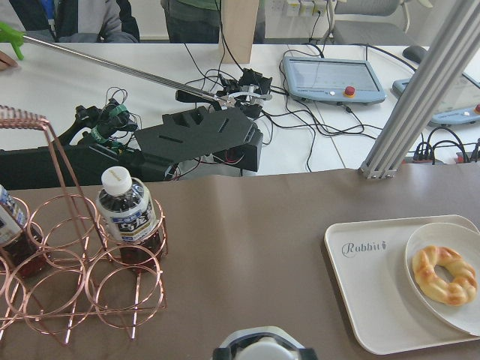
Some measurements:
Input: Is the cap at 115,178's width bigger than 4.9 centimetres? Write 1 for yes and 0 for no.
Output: 0
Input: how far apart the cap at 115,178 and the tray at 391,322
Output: 45.4 centimetres
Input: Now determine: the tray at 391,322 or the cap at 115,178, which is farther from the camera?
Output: the tray
